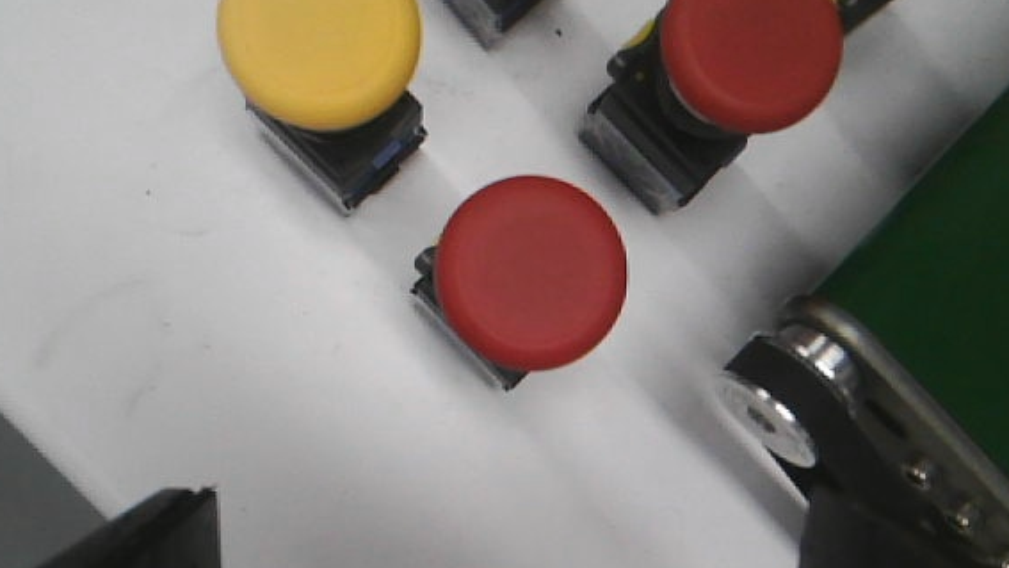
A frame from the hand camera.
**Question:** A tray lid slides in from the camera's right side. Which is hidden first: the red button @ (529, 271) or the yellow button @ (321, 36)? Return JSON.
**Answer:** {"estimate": "the red button"}

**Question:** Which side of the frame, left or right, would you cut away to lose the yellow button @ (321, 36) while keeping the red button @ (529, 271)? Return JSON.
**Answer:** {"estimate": "left"}

